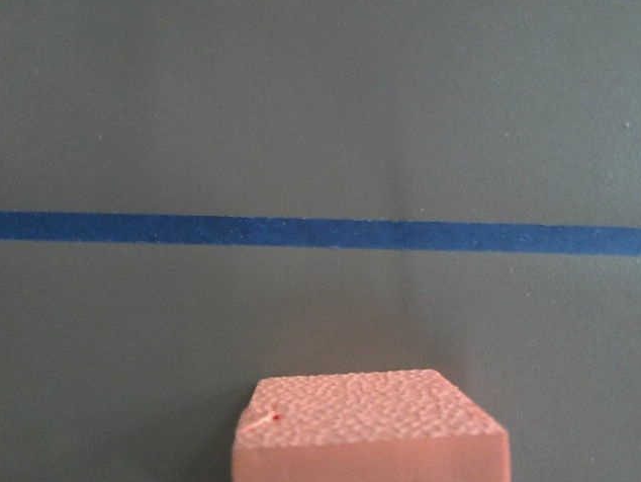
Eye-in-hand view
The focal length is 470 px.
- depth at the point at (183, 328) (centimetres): 15.9
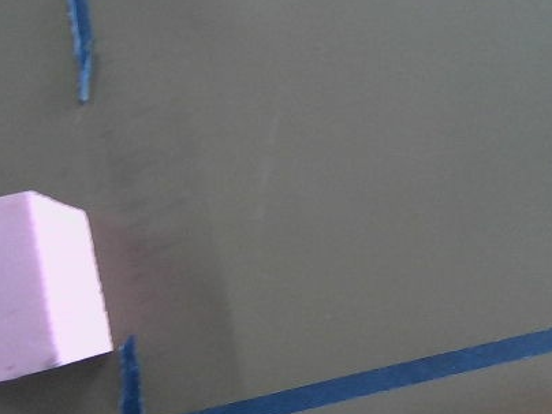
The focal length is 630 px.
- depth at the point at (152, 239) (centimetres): 28.2
